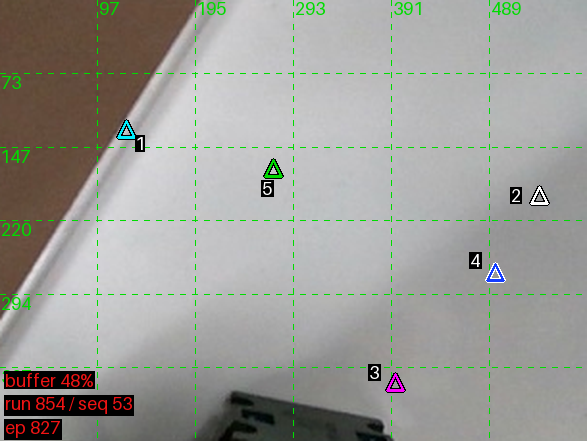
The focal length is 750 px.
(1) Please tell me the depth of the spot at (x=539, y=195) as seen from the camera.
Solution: 15.3 cm
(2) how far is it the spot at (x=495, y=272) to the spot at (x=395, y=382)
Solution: 3.1 cm
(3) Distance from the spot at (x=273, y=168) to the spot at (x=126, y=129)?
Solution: 2.9 cm
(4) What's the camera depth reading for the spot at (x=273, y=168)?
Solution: 14.6 cm
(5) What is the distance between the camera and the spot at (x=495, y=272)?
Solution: 15.5 cm
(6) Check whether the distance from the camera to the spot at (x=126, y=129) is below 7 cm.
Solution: no
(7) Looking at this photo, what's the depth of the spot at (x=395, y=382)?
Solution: 15.5 cm
